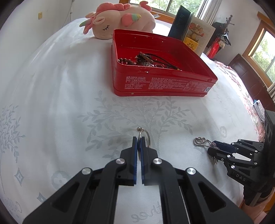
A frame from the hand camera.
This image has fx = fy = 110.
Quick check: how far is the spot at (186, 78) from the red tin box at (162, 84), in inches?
1.9 inches
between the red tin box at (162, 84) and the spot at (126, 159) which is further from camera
The red tin box at (162, 84)
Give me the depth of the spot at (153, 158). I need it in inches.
3.3 inches
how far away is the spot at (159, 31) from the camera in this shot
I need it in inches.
23.6 inches
